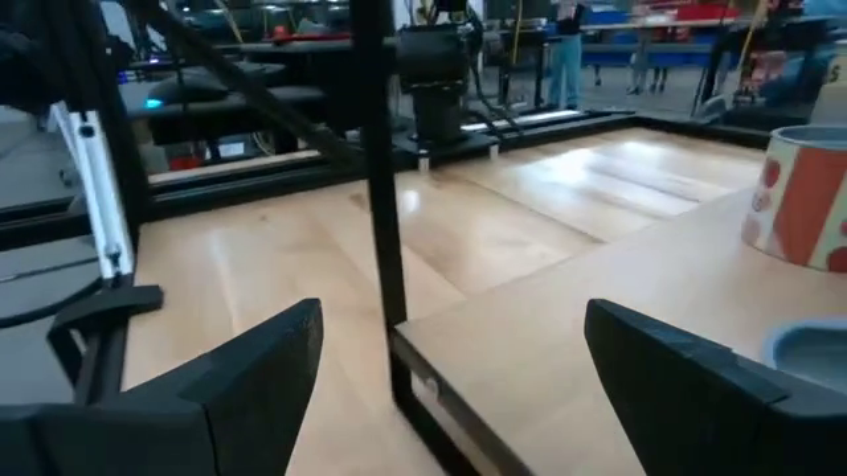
- To get the tool pointing straight at the can at x=797, y=198, which way do I go and by how much? Answer in inches.
- 6.5 in to the right, 0.2 in up
